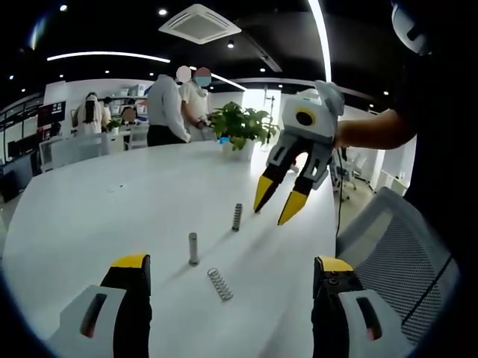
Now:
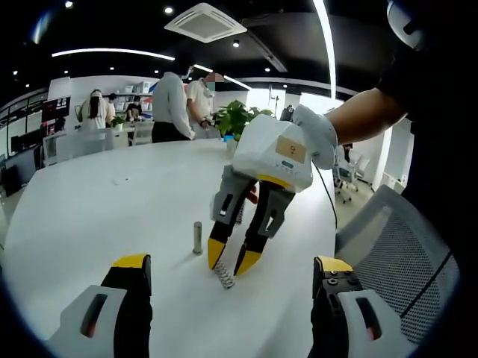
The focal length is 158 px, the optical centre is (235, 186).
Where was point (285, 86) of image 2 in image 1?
[281, 86]
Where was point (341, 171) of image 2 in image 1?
[339, 170]
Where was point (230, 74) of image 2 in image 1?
[225, 75]
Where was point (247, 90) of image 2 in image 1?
[242, 91]
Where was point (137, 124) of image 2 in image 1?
[133, 127]
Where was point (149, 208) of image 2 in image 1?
[143, 216]
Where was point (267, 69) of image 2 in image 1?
[262, 69]
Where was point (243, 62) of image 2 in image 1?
[238, 63]
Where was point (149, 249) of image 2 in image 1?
hidden
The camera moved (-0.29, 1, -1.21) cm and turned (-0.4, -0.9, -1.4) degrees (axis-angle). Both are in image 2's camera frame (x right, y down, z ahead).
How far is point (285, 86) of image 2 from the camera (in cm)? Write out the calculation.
In image 1: (281, 86)
Lens distortion: too large to triangulate
Depth by eye ≈ 447.2 cm
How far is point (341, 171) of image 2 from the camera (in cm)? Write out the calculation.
In image 1: (339, 170)
Lens distortion: too large to triangulate
Depth by eye ≈ 239.3 cm
